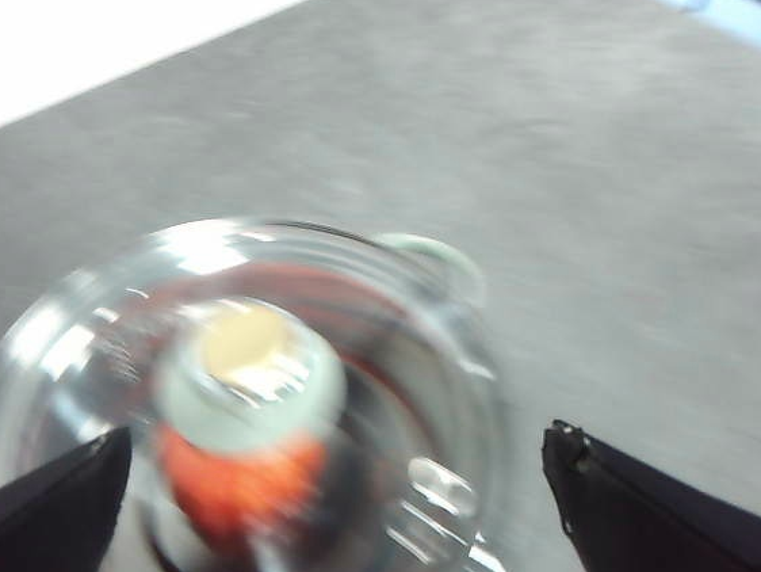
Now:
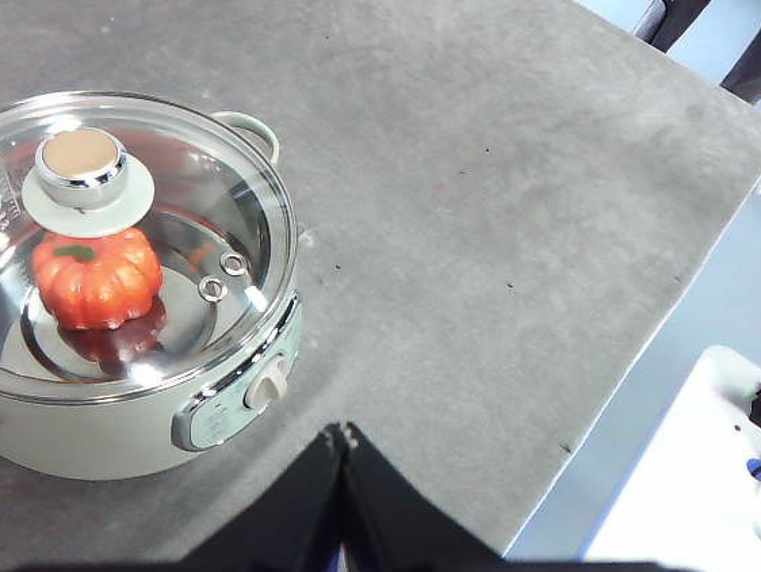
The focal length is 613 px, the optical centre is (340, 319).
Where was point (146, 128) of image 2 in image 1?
[311, 265]
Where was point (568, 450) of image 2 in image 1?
out of view
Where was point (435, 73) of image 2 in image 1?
[624, 151]
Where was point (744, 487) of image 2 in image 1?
out of view
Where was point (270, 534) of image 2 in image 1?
on the gripper
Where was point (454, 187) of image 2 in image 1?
[670, 301]
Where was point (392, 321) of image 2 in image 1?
hidden
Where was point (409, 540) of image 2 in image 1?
on the gripper
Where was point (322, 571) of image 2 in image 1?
on the gripper
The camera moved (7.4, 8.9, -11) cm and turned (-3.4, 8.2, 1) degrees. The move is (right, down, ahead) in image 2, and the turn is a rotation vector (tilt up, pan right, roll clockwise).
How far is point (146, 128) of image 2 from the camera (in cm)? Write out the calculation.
Match in image 1: (311, 265)
Lens distortion: small
Corrected for the turn = (311, 265) rotated by (3.4, -8.2, -1) degrees = (220, 228)
Shift in y = 228 - 128 = 100 px
Pixels from centre = 228 - 319 = -91 px
Depth = (focal length * move down - pixels from centre * move ahead) / shift = (613 * 8.9 - (-91) * (-11)) / 100 = (5455.7 - 1001) / 100 = 4454.7 / 100 = 44.5 cm
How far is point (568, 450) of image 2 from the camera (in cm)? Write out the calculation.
Match in image 1: out of view, so can't triangulate
Estimated depth ≈ 48.9 cm
